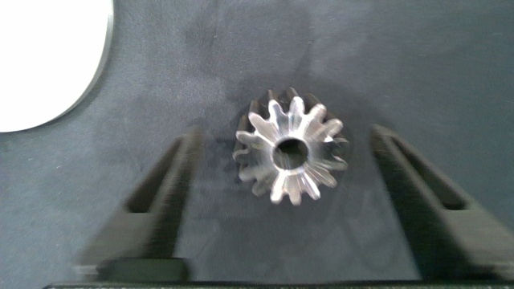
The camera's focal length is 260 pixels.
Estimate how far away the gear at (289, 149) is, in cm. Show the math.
Real size ≈ 4.9 cm
Edge pixels: (249, 111), (328, 186)
Size in the image = √((328 − 249)² + (186 − 111)²) = 109 px
Depth = focal length × real size / size in the image = 260 × 4.9 / 109 = 11.7 cm
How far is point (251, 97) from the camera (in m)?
0.134
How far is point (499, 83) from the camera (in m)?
0.130
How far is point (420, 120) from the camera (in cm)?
13.7
